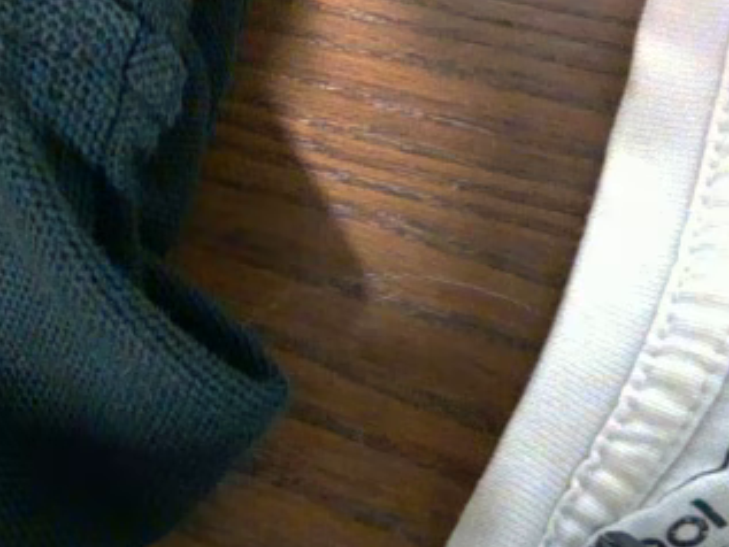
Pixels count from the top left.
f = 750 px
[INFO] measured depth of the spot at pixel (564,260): 10.6 cm
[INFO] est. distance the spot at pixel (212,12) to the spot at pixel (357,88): 2.6 cm
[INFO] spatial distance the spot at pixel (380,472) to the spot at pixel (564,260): 3.9 cm
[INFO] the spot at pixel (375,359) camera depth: 10.4 cm
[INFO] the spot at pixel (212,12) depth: 9.4 cm
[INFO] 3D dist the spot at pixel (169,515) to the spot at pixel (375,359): 3.6 cm
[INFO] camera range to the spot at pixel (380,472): 10.1 cm
